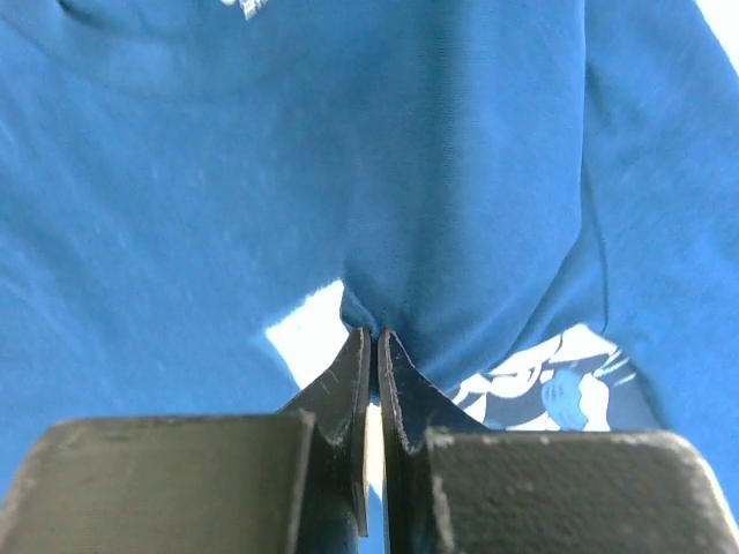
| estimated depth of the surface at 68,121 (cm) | 20 |
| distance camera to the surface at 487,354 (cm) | 17 |
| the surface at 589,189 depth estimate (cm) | 18 |
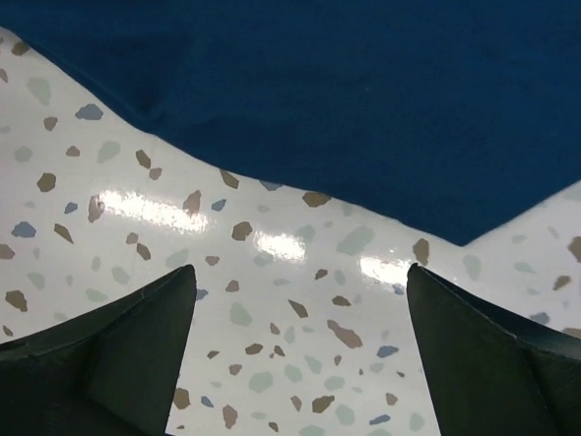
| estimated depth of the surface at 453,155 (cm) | 25 |
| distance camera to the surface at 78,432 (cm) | 7 |
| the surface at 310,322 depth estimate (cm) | 28 |
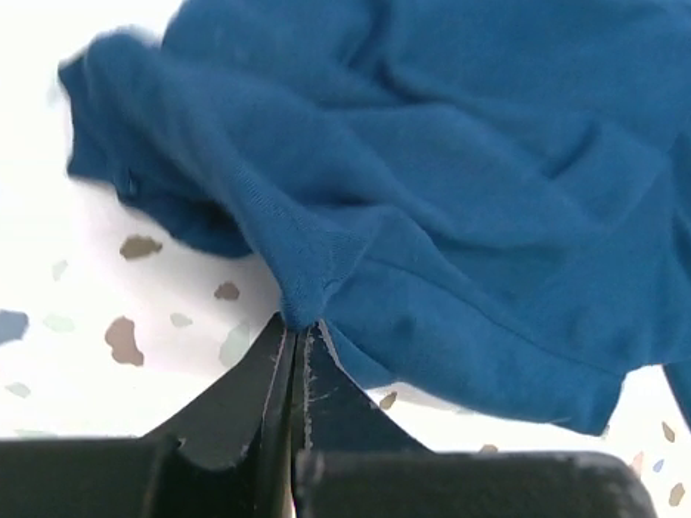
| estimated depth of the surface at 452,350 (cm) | 24 |
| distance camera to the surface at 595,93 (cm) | 30 |
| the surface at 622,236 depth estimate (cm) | 31 |
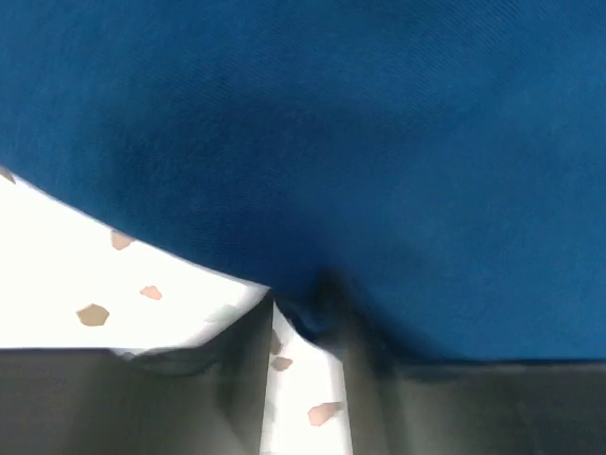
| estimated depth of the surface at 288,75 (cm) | 11 |
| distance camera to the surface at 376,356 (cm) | 7 |
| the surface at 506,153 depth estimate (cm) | 13 |
